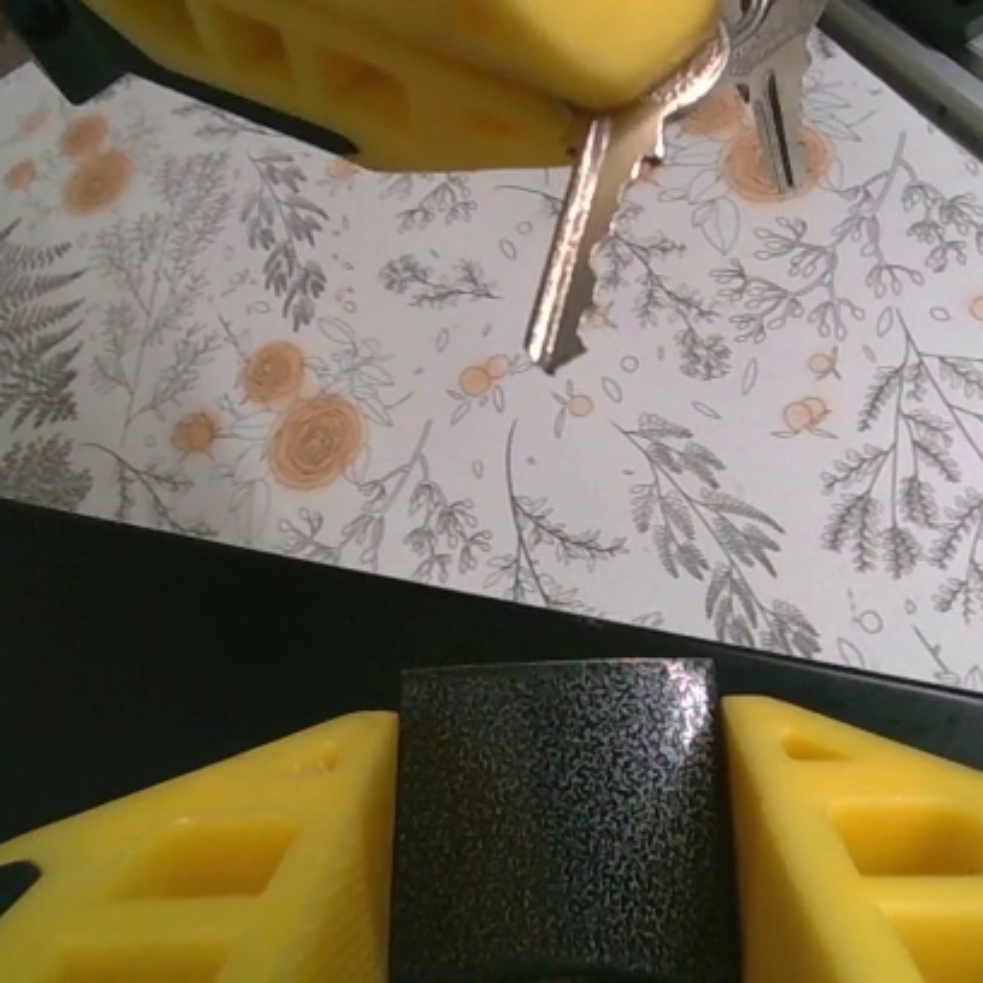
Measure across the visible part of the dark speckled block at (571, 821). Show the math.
Actual size ≈ 2.9 cm
Edges: (396, 821), (728, 821)
Size in the image = 728 - 396 = 332 px
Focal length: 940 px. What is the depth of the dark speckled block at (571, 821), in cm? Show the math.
Depth = focal length · actual size / size in the image = 940 · 2.9 / 332 = 8.2 cm
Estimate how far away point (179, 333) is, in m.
0.401
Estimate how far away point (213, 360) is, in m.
0.389
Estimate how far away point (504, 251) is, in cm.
37.0
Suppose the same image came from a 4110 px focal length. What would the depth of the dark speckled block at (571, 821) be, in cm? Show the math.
Depth = focal length · actual size / size in the image = 4110 · 2.9 / 332 = 35.9 cm
